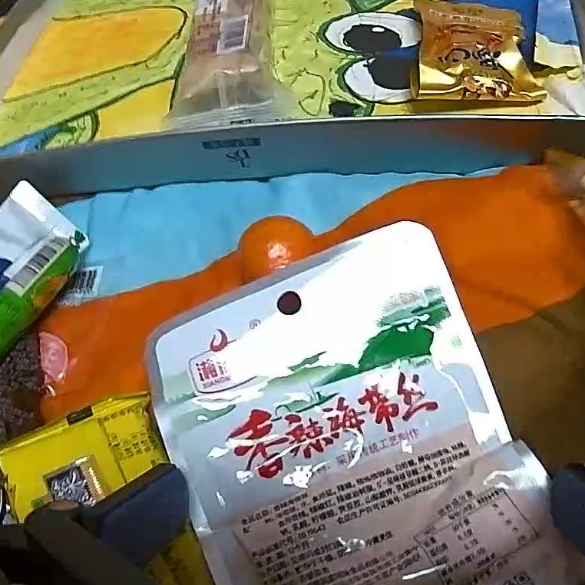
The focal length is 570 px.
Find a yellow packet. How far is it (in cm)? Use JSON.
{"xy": [75, 455], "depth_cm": 14.6}
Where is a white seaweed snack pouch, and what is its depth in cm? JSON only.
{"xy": [336, 432], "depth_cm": 14.9}
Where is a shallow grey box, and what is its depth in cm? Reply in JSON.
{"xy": [290, 163], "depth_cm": 22.4}
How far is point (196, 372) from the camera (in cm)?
15.7
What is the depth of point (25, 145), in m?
0.260
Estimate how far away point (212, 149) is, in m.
0.216
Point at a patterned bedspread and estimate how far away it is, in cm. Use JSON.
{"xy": [520, 248], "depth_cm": 18.8}
